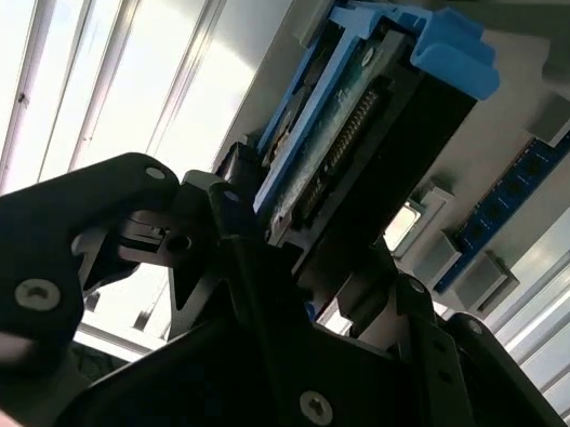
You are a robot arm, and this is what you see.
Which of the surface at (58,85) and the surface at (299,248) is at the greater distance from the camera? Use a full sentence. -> Of the surface at (58,85) and the surface at (299,248), the more distant from the viewpoint is the surface at (58,85).
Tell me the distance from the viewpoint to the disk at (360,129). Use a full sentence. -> The z-distance from the camera to the disk at (360,129) is 9.6 cm.
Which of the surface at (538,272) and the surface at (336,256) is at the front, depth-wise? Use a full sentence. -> From the camera's viewpoint, the closer of the surface at (538,272) and the surface at (336,256) is the surface at (336,256).
